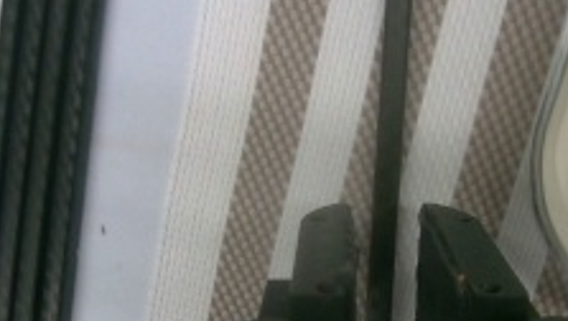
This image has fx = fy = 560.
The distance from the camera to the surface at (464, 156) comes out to 11 centimeters.
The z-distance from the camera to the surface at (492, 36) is 11 centimeters.
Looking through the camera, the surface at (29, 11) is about 12 centimeters away.
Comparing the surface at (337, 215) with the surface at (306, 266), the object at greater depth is the surface at (337, 215).
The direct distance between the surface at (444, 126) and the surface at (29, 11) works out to 9 centimeters.
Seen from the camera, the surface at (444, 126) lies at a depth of 11 centimeters.
